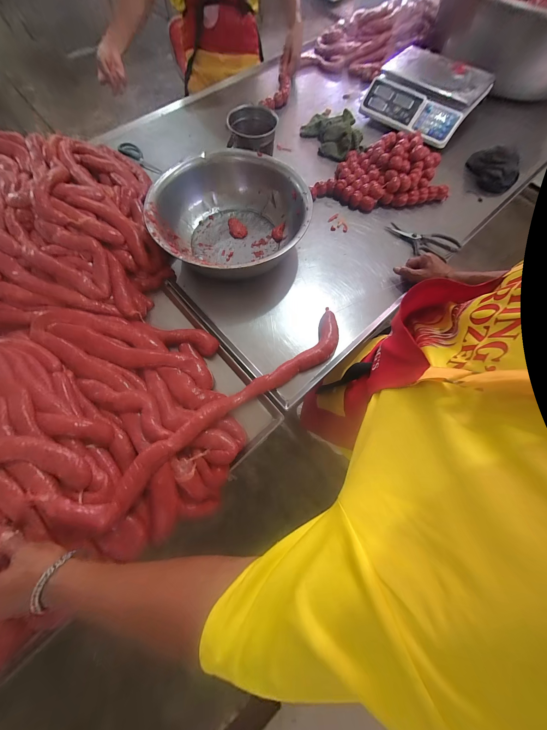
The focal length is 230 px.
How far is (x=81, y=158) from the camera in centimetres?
56.9

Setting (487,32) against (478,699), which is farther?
(487,32)

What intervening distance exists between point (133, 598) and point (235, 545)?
0.889 metres

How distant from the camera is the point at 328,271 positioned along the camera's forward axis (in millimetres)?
634

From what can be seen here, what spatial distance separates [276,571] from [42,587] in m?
0.272

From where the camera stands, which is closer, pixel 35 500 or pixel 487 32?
pixel 35 500

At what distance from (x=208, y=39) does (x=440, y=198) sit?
1181 millimetres

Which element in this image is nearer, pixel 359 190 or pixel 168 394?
pixel 168 394

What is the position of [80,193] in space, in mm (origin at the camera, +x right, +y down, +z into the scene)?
(-427, -380, 509)

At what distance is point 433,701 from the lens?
4.51 inches

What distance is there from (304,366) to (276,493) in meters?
0.873

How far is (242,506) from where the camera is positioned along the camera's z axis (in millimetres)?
1070

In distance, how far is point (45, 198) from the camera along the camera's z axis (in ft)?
1.619

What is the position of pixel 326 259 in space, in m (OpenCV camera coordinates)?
(0.147, -0.293, 0.639)

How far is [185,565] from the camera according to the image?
0.878 feet

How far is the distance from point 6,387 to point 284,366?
49.0cm

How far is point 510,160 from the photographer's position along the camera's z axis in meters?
0.713

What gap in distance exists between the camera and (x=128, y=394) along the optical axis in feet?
1.458

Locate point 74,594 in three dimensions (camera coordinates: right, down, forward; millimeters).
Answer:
(-213, 246, 246)

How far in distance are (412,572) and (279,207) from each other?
74.9cm

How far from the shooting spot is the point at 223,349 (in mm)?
538

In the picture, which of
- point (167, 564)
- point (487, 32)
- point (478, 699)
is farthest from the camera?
point (487, 32)

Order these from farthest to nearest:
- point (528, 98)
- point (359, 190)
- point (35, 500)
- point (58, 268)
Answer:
point (528, 98), point (359, 190), point (58, 268), point (35, 500)
